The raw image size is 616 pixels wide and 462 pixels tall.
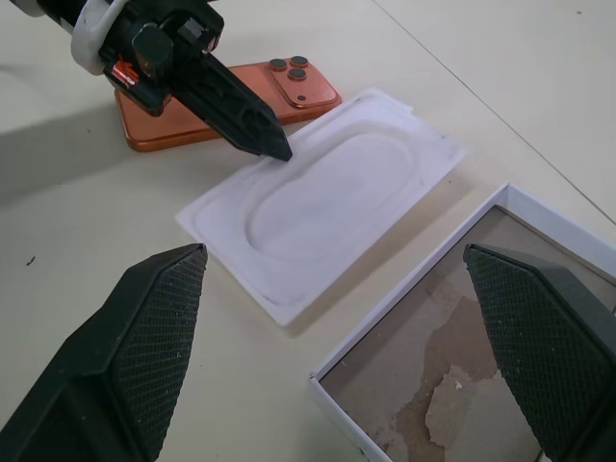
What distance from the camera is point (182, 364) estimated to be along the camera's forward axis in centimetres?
8.1

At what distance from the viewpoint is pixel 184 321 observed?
84 millimetres

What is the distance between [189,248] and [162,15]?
0.470ft

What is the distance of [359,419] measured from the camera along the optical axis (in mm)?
175

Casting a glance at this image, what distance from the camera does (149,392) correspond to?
0.217 ft

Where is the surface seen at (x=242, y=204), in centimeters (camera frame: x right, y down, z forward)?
(-3.7, -1.5, 22.9)

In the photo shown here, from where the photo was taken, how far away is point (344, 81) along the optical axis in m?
0.331

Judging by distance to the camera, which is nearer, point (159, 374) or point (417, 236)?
point (159, 374)

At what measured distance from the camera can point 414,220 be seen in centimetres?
24.7

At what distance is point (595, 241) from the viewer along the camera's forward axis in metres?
0.232

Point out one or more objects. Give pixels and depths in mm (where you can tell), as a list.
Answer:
- phone (252, 82)
- insert (318, 198): 239 mm
- white box (451, 385): 191 mm

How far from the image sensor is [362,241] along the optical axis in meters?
0.229

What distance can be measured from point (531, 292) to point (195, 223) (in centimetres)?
18.3

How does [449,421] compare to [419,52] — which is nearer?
[449,421]

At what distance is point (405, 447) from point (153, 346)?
5.84 inches

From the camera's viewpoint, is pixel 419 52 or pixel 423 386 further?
pixel 419 52

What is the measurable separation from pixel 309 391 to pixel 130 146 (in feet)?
0.633

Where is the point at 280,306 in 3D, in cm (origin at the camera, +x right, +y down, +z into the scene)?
(-1.2, 4.0, 20.1)
